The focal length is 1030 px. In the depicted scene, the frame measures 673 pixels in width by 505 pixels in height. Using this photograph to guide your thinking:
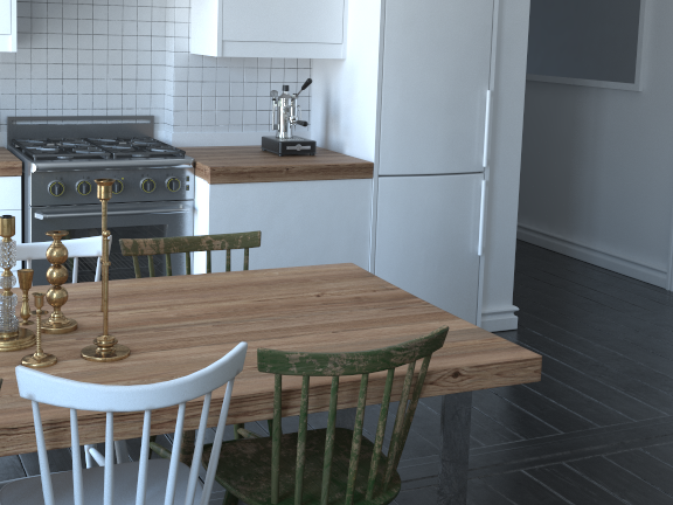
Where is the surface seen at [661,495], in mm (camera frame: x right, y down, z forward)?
(1062, 786, 3483)

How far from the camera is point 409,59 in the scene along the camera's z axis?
15.1ft

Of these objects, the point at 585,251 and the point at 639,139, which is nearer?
the point at 639,139

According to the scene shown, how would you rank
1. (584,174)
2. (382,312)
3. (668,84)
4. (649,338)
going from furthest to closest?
(584,174), (668,84), (649,338), (382,312)

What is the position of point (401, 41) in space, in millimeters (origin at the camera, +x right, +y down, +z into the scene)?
(291, -945, 4558)

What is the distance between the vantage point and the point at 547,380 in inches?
178

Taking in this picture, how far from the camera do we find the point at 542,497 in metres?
3.43

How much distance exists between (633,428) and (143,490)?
251 centimetres

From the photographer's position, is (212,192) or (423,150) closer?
(212,192)

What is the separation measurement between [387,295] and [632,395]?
1799 millimetres

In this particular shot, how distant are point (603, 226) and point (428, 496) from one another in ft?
12.1

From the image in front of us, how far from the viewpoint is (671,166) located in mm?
6095

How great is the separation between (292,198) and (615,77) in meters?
2.86

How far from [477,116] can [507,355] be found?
8.18 ft

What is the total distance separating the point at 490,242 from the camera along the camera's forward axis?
16.7 ft

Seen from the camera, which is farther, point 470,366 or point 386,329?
point 386,329

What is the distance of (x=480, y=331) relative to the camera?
2707mm

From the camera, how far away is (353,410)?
320 cm

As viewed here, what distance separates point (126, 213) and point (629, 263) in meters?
3.47

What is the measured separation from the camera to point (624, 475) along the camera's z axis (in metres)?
3.62

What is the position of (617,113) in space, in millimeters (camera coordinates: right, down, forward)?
(1766, -873, 6465)

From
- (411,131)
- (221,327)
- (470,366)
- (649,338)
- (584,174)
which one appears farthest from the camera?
(584,174)

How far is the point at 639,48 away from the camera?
6202 mm
